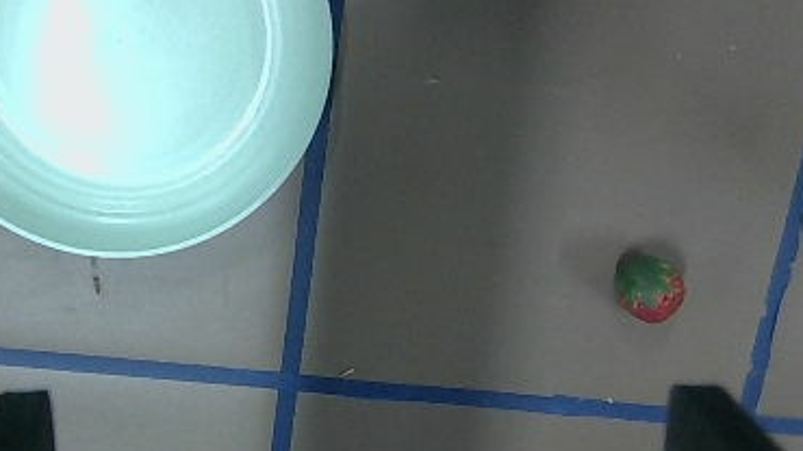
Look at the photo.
<question>which way should the gripper go, right or left, to give the strawberry at (649,287) more room?</question>
<answer>left</answer>
<question>Assuming the strawberry at (649,287) stays put, should the plate at (109,44) be carried down or up in the picture to reach it?</question>
<answer>down</answer>
<question>Moving the plate at (109,44) horizontally to reach the strawberry at (649,287): right or left?</question>
<answer>right</answer>
<question>Will moving the gripper forward by 80 cm undershoot the plate at (109,44) at the fingertips? (yes/no)</question>
<answer>no</answer>
